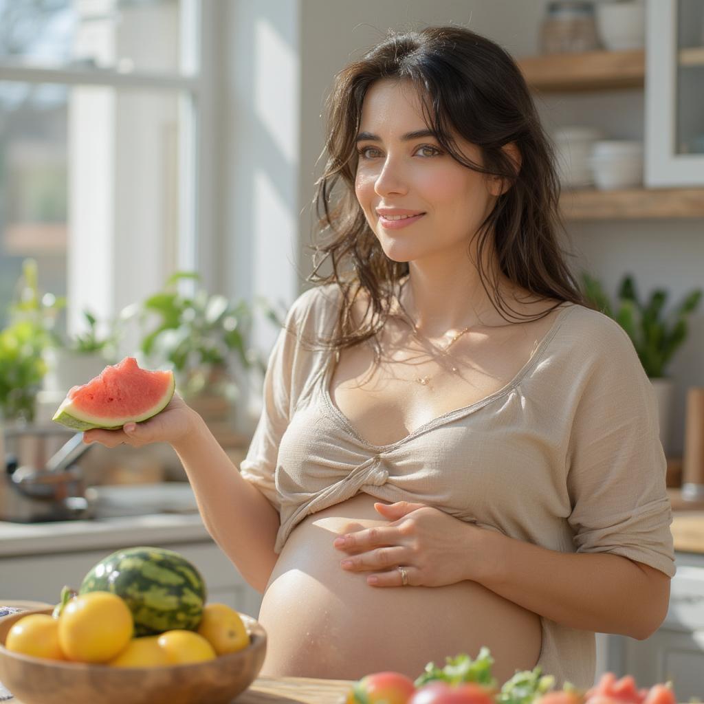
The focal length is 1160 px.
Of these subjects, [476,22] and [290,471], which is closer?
[290,471]

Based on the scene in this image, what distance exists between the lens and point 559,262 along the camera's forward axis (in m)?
1.91

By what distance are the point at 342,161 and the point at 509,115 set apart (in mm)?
299

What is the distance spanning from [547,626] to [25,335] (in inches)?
81.0

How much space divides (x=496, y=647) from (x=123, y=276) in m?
2.31

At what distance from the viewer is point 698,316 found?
142 inches

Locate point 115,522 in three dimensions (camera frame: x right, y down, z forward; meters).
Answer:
(-0.57, 0.41, 2.81)

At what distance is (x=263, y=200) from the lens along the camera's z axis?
3.51 metres

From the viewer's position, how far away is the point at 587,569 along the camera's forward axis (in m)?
1.65

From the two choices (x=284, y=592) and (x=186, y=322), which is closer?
(x=284, y=592)

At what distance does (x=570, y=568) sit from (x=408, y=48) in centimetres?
83

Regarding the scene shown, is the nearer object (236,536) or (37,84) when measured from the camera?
(236,536)

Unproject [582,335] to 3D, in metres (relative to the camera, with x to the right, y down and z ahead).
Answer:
(0.34, -0.02, 1.71)

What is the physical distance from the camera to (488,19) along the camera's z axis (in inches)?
148

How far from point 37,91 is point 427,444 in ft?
7.37

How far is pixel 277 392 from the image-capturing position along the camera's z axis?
1.96 metres

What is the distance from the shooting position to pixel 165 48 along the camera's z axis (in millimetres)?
3658

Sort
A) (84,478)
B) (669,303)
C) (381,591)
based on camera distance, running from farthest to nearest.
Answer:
(669,303) > (84,478) > (381,591)

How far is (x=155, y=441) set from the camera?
1619 mm

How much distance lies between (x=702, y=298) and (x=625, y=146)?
54cm

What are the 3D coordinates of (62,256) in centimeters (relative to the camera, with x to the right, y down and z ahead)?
(-89, -29, 355)

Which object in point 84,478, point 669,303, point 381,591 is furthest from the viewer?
point 669,303

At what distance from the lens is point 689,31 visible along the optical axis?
128 inches
